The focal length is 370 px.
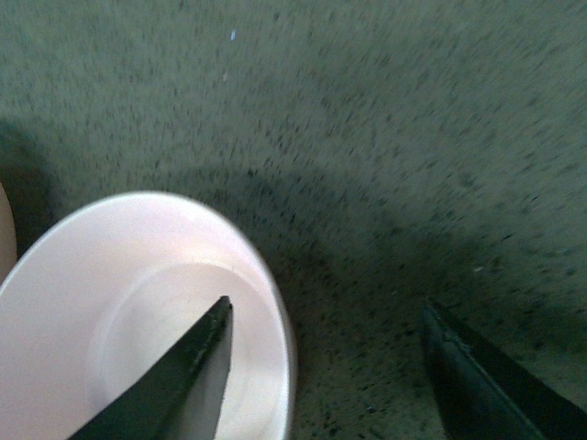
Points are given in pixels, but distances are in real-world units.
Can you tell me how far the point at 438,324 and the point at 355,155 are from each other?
0.091 m

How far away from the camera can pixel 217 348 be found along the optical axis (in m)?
0.084

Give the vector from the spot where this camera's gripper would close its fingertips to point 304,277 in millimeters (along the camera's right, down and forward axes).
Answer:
(-4, -1, 47)

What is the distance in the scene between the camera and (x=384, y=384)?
12.7 cm

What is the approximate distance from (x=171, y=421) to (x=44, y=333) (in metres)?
0.112

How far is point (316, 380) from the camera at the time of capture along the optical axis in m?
0.133

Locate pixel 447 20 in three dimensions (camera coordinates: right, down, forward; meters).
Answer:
(0.072, -0.096, 0.170)

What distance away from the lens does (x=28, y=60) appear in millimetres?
257

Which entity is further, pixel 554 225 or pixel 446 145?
pixel 446 145

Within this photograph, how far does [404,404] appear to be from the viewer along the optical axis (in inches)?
4.84

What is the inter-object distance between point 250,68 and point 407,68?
81 millimetres

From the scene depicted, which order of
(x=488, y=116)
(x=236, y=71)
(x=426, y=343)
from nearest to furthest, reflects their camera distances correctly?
(x=426, y=343) < (x=488, y=116) < (x=236, y=71)

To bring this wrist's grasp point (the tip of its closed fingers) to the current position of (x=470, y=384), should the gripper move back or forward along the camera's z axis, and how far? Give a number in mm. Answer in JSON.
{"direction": "back", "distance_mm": 25}

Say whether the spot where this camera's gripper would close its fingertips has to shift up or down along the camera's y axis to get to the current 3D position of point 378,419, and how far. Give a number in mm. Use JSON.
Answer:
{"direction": "down", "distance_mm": 44}

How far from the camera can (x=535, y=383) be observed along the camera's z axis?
0.224 ft

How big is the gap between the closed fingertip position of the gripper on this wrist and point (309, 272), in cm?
4.7

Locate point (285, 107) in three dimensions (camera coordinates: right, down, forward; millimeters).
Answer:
(-4, -57, 179)

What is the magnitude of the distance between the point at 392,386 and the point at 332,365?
0.022 meters

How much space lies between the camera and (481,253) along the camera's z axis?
0.432 feet

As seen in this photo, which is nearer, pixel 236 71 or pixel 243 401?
pixel 243 401

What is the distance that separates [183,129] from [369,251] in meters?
0.117

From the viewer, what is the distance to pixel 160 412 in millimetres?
60

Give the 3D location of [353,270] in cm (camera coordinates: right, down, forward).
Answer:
(2.3, 1.8, 14.3)

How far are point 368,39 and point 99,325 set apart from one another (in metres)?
0.183

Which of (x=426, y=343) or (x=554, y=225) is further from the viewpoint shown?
(x=554, y=225)

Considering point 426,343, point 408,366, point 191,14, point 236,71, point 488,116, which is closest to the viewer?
point 426,343

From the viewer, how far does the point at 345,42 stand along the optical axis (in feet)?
0.599
